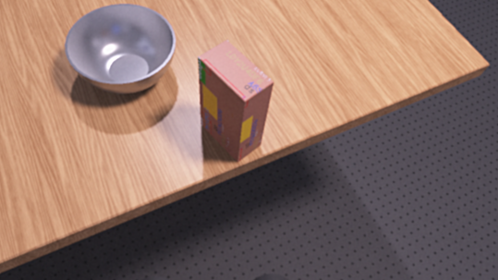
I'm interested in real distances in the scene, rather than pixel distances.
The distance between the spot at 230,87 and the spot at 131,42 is 26 cm.
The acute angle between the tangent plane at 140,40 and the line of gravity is 45 degrees.
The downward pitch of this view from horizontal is 58 degrees.
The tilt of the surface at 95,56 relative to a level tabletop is 44 degrees.
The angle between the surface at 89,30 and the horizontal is 71 degrees.
